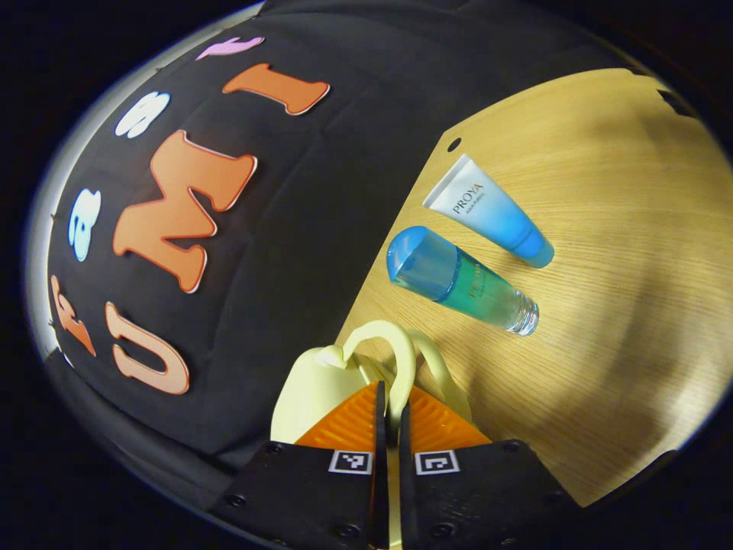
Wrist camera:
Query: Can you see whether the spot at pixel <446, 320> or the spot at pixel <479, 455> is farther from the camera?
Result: spot at pixel <446, 320>
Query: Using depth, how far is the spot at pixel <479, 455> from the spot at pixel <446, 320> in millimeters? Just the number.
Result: 288
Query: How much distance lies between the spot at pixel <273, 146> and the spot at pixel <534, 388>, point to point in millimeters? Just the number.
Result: 725
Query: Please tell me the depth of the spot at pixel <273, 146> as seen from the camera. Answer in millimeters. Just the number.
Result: 514
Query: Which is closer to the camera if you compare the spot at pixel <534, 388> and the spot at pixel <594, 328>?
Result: spot at pixel <594, 328>
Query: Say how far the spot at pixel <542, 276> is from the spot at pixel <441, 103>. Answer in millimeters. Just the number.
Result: 657
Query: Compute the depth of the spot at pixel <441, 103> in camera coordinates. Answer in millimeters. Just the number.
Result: 528
